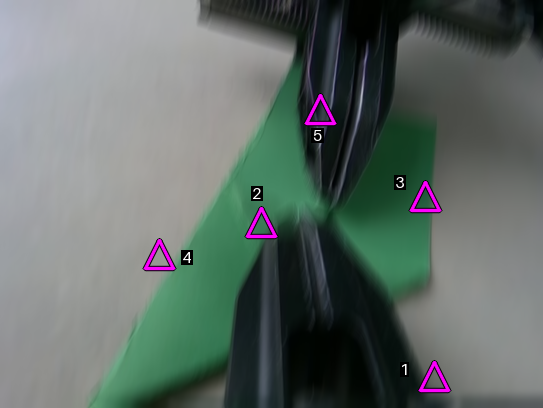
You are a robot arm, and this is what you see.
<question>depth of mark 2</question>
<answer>Roughly 10.1 centimetres.</answer>
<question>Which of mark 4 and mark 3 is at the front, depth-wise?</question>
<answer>Mark 4.</answer>
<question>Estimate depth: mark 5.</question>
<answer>Roughly 10.5 centimetres.</answer>
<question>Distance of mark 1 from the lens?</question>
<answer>Roughly 8.6 centimetres.</answer>
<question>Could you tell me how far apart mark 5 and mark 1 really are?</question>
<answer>Roughly 8.2 centimetres.</answer>
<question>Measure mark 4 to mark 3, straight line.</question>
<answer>Roughly 9.2 centimetres.</answer>
